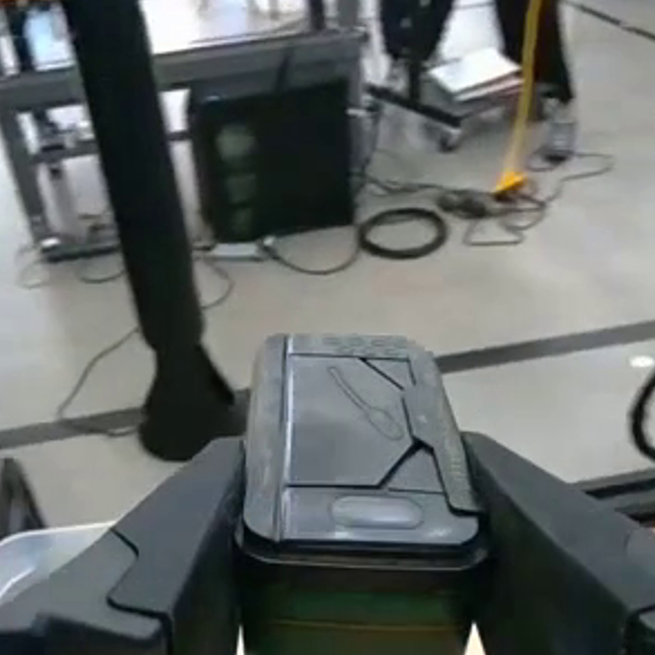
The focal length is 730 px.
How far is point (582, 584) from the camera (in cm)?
6.4
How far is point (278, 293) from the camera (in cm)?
213.4
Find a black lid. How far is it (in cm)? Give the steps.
Location: (356, 461)
Endpoints: (246, 441), (463, 449)
Span in pixels = sqrt((463 - 246)^2 + (449 - 441)^2) = 217 px
Physical span ≈ 3.0 cm
Depth = focal length * physical span / span in pixels = 730 * 3.0 / 217 = 10.1 cm
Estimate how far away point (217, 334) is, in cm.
199.3
